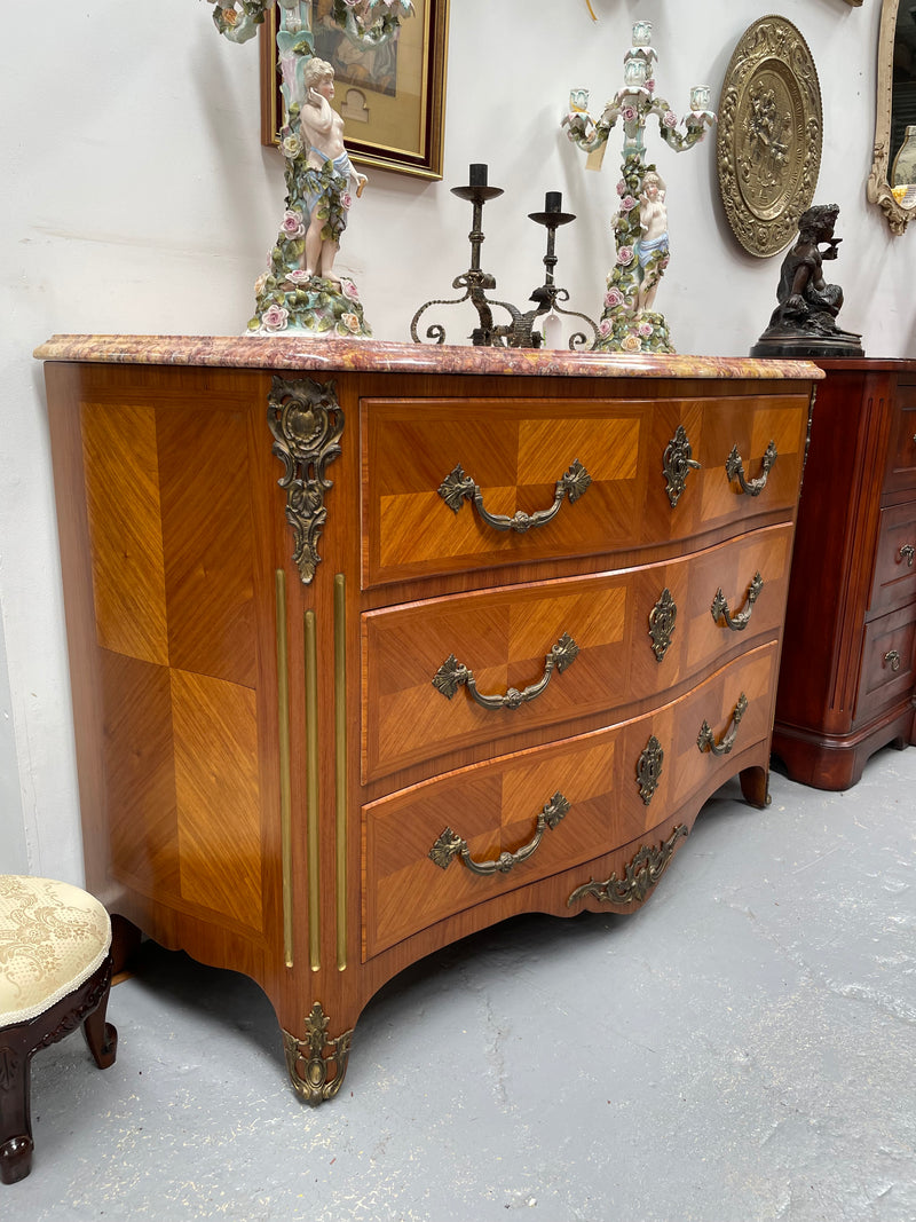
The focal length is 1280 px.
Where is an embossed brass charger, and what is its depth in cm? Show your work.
Position in the image: (770, 135)
Edge pixels: (763, 255), (774, 18)
Span in the image = √((774 − 763)² + (255 − 18)²) = 237 px
Physical span ≈ 60.5 cm
Depth = focal length × physical span / span in the image = 1280 × 60.5 / 237 = 326.8 cm
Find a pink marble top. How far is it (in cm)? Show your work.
Position in the image: (388, 360)
Edge pixels: (40, 347), (816, 371)
Span in the image = √((816 − 40)² + (371 − 347)²) = 776 px
Physical span ≈ 105.6 cm
Depth = focal length × physical span / span in the image = 1280 × 105.6 / 776 = 174.2 cm
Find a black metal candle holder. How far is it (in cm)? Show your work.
Position in the image: (487, 281)
Edge pixels: (483, 166), (508, 347)
Span in the image = √((508 − 483)² + (347 − 166)²) = 183 px
Physical span ≈ 33.4 cm
Depth = focal length × physical span / span in the image = 1280 × 33.4 / 183 = 233.6 cm
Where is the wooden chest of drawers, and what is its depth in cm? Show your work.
Position in the image: (410, 637)
Edge pixels: (80, 753), (795, 503)
Span in the image = √((795 − 80)² + (753 − 503)²) = 757 px
Physical span ≈ 111.9 cm
Depth = focal length × physical span / span in the image = 1280 × 111.9 / 757 = 189.2 cm
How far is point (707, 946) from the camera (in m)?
2.295
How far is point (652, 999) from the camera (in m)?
2.143
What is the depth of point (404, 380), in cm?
170.6
